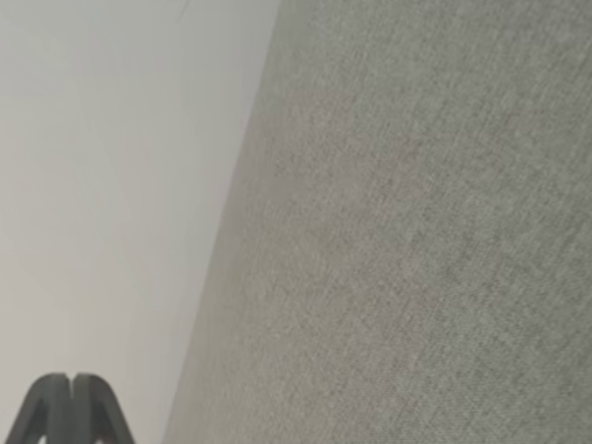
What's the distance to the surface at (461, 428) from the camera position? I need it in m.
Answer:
about 0.202 metres
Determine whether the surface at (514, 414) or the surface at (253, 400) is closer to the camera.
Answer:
the surface at (514, 414)
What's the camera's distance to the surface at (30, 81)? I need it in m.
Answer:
about 0.514 metres
